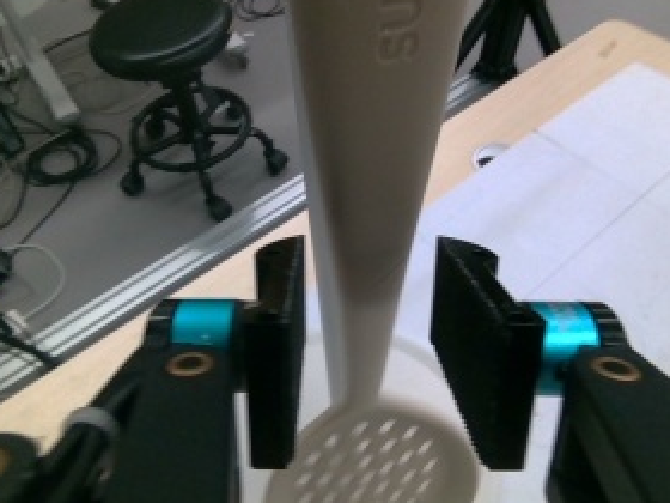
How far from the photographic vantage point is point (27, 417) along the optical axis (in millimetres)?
404

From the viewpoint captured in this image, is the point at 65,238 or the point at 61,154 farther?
the point at 61,154

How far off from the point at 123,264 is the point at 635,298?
115.7 cm

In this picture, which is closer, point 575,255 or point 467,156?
point 575,255

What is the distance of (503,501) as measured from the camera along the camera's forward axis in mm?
363

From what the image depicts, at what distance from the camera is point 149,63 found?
105.1cm

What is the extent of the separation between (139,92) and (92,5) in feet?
2.04

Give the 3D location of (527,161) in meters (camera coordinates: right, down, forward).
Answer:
(0.206, -0.096, 0.561)

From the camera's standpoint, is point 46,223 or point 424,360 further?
point 46,223

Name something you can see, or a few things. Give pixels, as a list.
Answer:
- slotted spoon [376, 329]

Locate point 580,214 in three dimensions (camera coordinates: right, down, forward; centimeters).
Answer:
(24.2, -3.7, 51.8)

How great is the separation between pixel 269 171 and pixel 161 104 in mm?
348

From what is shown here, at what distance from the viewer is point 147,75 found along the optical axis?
1.07m

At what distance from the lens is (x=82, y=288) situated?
1256 mm

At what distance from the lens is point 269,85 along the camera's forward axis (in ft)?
5.53

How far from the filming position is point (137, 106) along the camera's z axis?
1657mm

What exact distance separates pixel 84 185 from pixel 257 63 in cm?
70.5

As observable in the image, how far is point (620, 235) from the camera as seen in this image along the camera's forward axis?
0.50 metres
